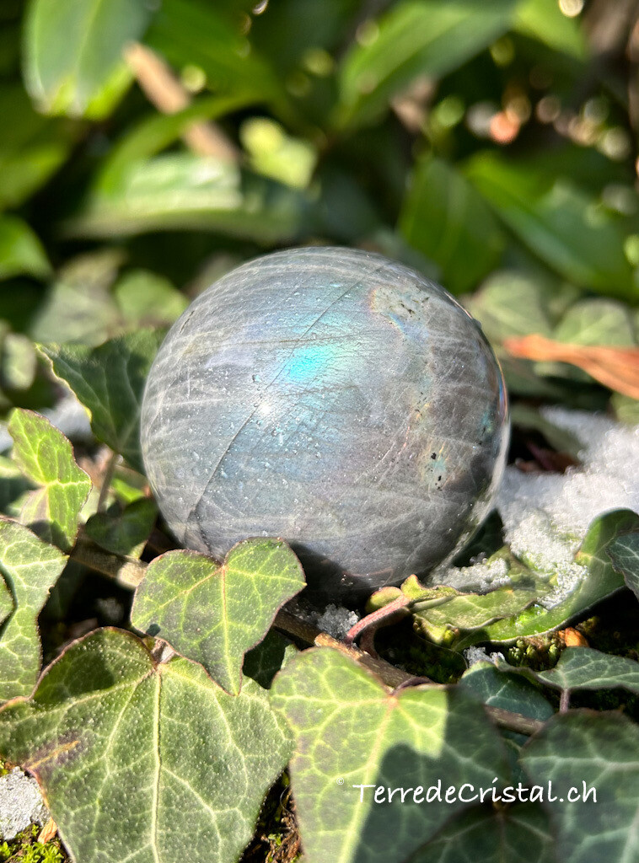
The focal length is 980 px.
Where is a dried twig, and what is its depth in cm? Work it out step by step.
Pixel: (176, 102)
Edges: (127, 46), (231, 162)
Apparent span = √((231 - 127)² + (162 - 46)²) = 156 px
Real span ≈ 5.0 cm
Depth = focal length · real span / apparent span = 980 · 5.0 / 156 = 31.4 cm
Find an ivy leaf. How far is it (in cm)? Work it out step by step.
Pixel: (217, 603)
Edges: (140, 630), (303, 571)
Apparent span = √((303 - 140)² + (630 - 571)²) = 173 px
Real span ≈ 2.8 cm
Depth = focal length · real span / apparent span = 980 · 2.8 / 173 = 15.9 cm
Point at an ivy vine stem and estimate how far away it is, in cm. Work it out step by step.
Pixel: (295, 630)
Edges: (74, 547), (540, 726)
Apparent span = √((540 - 74)² + (726 - 547)²) = 499 px
Real span ≈ 8.7 cm
Depth = focal length · real span / apparent span = 980 · 8.7 / 499 = 17.1 cm
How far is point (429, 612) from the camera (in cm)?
17.5
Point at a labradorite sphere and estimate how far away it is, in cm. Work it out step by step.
Pixel: (325, 419)
Edges: (147, 383), (504, 452)
Apparent span = √((504 - 147)² + (452 - 383)²) = 364 px
Real span ≈ 6.1 cm
Depth = focal length · real span / apparent span = 980 · 6.1 / 364 = 16.4 cm
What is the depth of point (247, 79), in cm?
29.5
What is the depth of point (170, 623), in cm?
15.8
